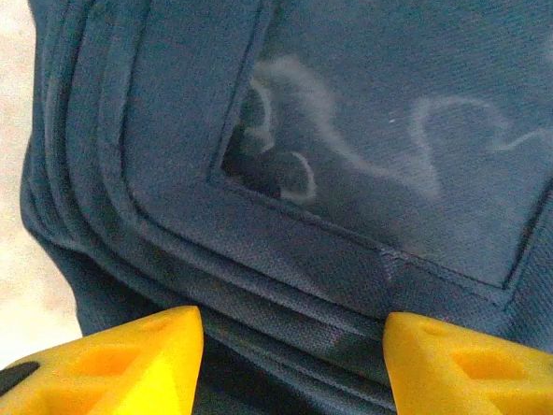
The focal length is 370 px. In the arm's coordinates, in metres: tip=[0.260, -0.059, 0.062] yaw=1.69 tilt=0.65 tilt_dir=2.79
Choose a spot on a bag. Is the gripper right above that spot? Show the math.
Bag: at (302, 152)
Where the gripper would land: (289, 323)
Gap right in the picture: about 0.001 m
Gap up in the picture: about 0.046 m
Picture right, in the arm's axes = (cos(yaw), sin(yaw)) = (cos(1.69), sin(1.69)) = (-0.119, 0.993)
Picture up, in the arm's axes = (-sin(yaw), cos(yaw)) = (-0.993, -0.119)
Move = gap right * picture right + gap up * picture up = 0.001 * (-0.119, 0.993) + 0.046 * (-0.993, -0.119) = (-0.046, -0.004) m
Goal = tip + move = (0.260, -0.059) + (-0.046, -0.004) = (0.214, -0.063) m
Length of the move = sqrt((-0.046)^2 + (-0.004)^2) = 0.046 m
Lined up (within 0.02 m)? 0.046 >= 0.02, so no
